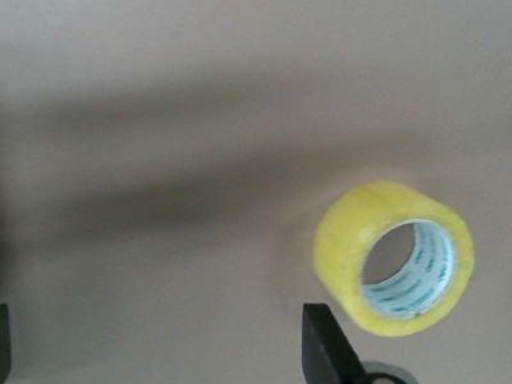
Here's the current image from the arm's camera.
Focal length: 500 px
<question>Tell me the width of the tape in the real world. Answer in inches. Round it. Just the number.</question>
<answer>5</answer>
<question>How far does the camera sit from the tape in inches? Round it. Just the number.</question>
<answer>15</answer>
